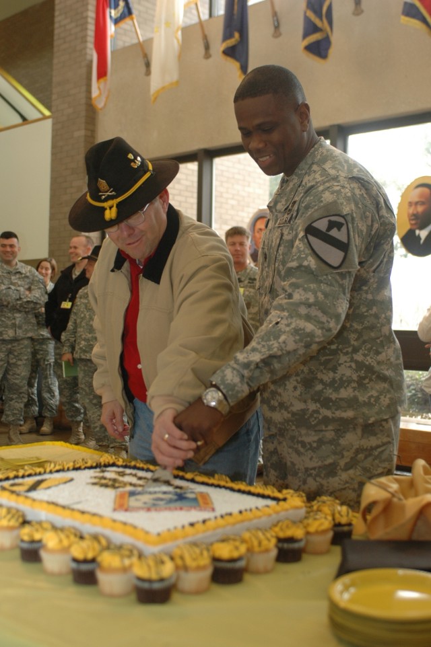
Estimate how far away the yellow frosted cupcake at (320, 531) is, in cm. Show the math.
Opposite edges: (318, 512), (318, 554)
Actual span ≈ 7.6 cm
Span in the image = 554 - 512 = 42 px
Focal length ≈ 690 px
Depth = focal length * actual span / span in the image = 690 * 7.6 / 42 = 124.9 cm
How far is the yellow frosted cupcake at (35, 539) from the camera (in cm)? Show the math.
Opposite edges: (40, 521), (24, 562)
Actual span ≈ 7.4 cm
Span in the image = sqrt((40 - 24)^2 + (562 - 521)^2) = 44 px
Depth = focal length * actual span / span in the image = 690 * 7.4 / 44 = 116.0 cm
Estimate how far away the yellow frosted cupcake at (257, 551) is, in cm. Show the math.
Opposite edges: (258, 529), (258, 574)
Actual span ≈ 7.3 cm
Span in the image = 574 - 529 = 45 px
Depth = focal length * actual span / span in the image = 690 * 7.3 / 45 = 111.9 cm
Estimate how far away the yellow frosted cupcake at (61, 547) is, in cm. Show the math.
Opposite edges: (60, 528), (60, 574)
Actual span ≈ 7.6 cm
Span in the image = 574 - 528 = 46 px
Depth = focal length * actual span / span in the image = 690 * 7.6 / 46 = 114.0 cm
